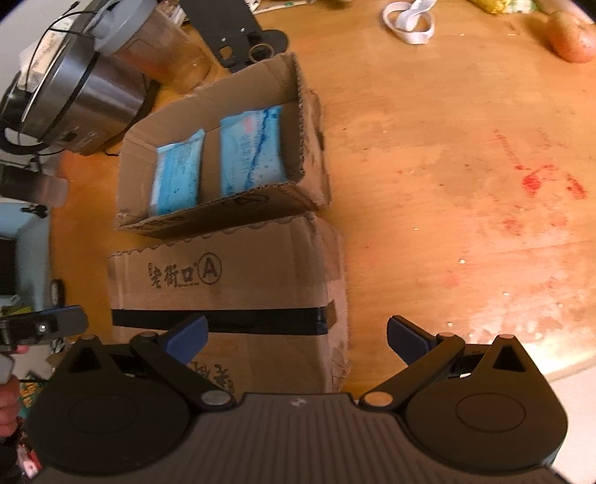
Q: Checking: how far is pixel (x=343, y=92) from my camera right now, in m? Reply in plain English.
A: Roughly 0.254 m from the viewpoint.
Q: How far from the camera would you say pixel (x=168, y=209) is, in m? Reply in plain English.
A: 0.273 m.
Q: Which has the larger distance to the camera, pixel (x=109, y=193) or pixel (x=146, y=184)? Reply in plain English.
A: Pixel (x=109, y=193) is further.
